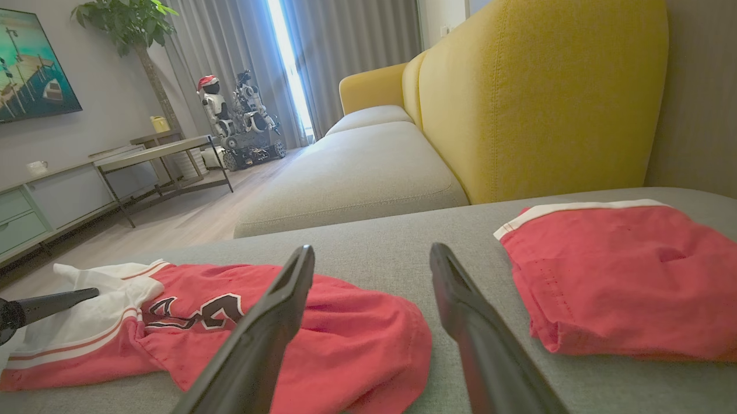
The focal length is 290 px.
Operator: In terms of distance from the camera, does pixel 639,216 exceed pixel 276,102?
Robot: No.
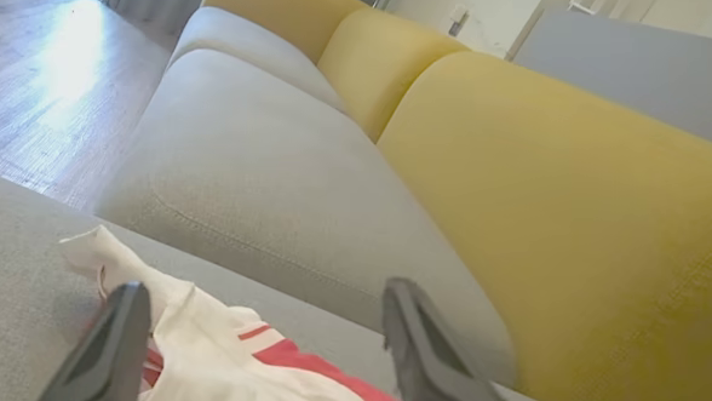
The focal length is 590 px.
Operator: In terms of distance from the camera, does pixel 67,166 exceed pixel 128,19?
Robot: No.
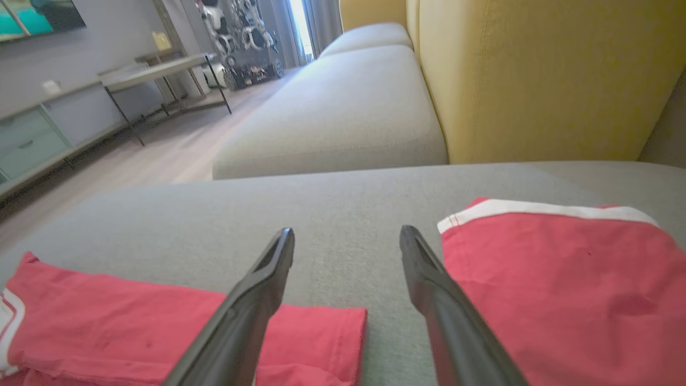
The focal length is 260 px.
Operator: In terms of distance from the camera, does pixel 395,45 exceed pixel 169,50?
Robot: No.
